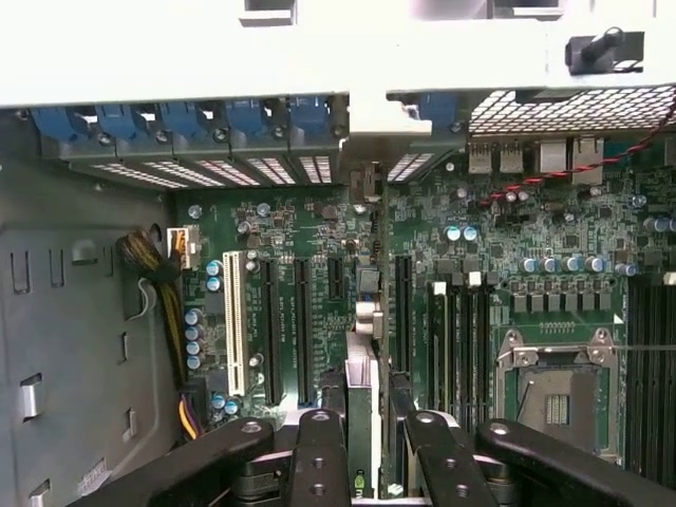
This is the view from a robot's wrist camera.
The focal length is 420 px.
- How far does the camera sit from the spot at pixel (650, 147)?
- approx. 0.237m
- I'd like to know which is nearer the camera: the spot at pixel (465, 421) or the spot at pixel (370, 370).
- the spot at pixel (370, 370)
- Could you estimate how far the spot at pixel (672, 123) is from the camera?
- approx. 0.204m
